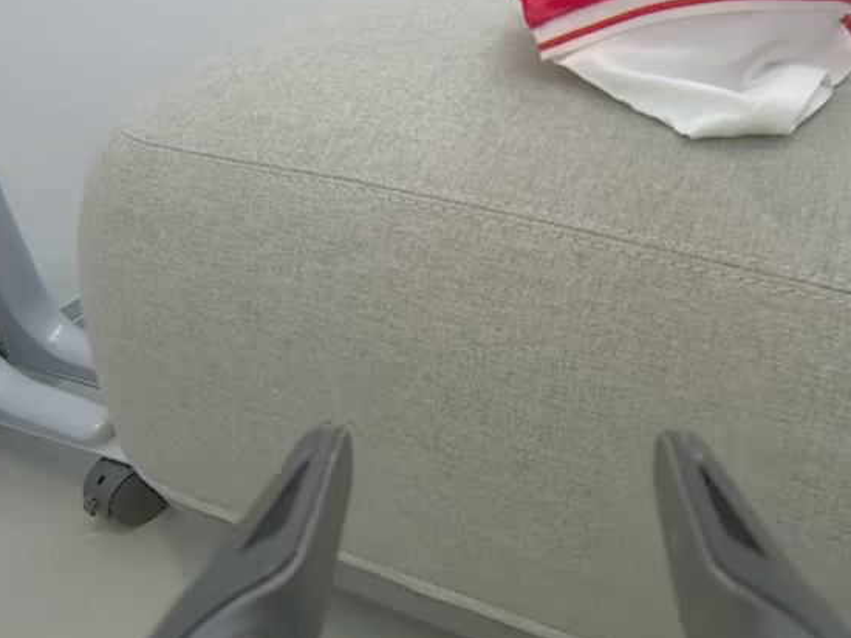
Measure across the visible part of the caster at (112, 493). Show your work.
Physical size ≈ 5.4 cm
Edges: (90, 471), (143, 522)
Apparent size = √((143 - 90)² + (522 - 471)²) = 74 px
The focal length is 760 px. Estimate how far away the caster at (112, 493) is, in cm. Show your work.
Depth = focal length · physical size / apparent size = 760 · 5.4 / 74 = 55.5 cm
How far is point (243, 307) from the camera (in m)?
0.35
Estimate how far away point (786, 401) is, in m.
0.28
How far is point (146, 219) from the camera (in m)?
0.36
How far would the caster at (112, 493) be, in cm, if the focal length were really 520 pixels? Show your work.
Depth = focal length · physical size / apparent size = 520 · 5.4 / 74 = 37.9 cm
